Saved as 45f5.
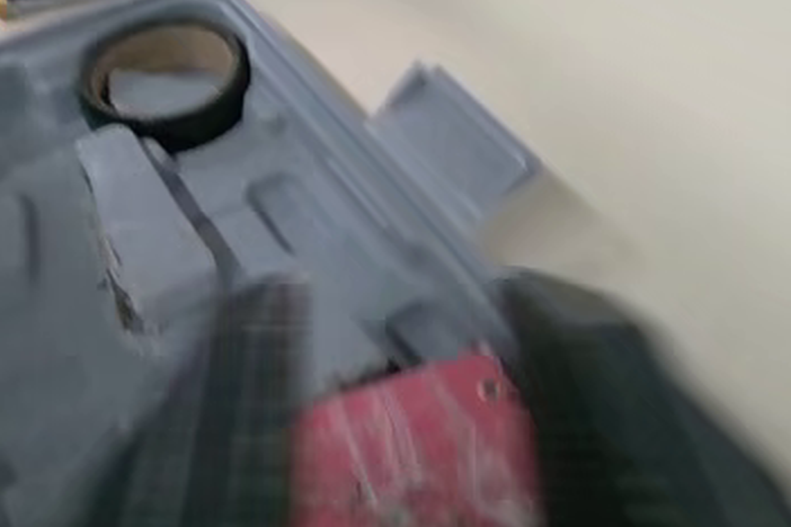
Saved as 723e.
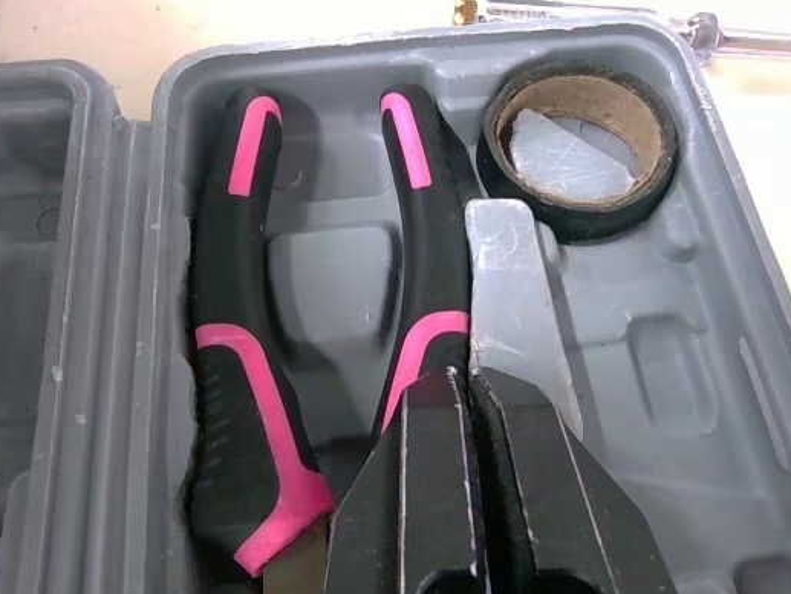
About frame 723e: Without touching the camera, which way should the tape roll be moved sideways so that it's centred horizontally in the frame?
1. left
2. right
1
